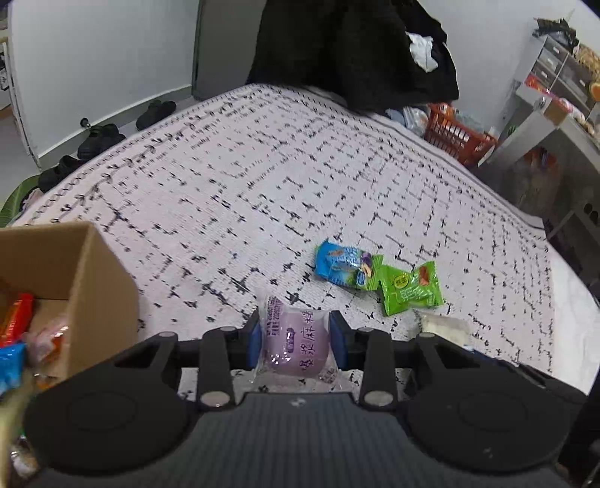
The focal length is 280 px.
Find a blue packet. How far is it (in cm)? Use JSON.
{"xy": [343, 267], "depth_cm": 23.7}
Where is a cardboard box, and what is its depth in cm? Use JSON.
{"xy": [86, 278], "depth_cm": 11.1}
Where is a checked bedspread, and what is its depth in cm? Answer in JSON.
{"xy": [263, 180], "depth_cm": 30.2}
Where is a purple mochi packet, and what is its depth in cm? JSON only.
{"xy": [294, 344], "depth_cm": 13.7}
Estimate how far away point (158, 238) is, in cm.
23.6
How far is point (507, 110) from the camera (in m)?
0.584
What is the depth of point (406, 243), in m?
0.289
